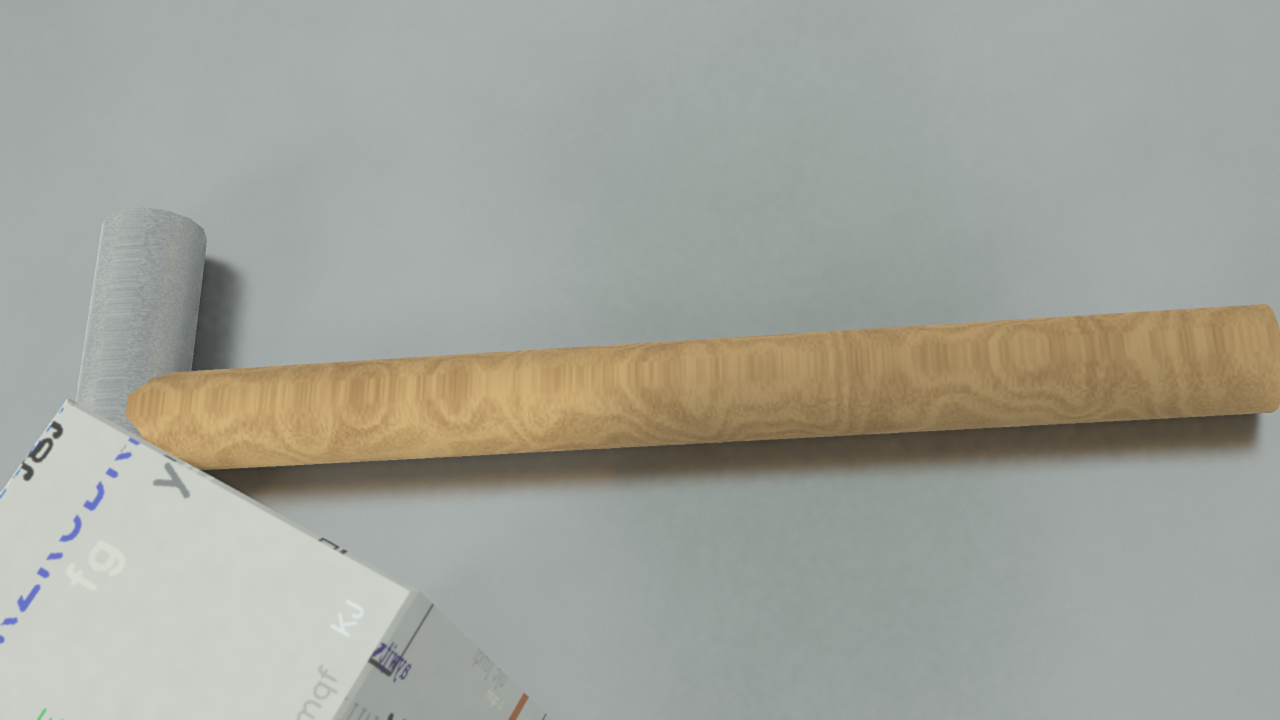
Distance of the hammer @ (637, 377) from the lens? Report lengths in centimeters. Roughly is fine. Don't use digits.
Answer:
Thirty-eight centimetres.
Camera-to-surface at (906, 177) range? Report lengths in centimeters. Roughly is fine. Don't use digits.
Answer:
Forty-one centimetres.
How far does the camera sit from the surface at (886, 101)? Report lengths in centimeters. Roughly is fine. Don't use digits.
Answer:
Forty-two centimetres.
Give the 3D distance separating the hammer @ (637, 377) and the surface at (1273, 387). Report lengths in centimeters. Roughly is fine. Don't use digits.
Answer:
Fourteen centimetres.
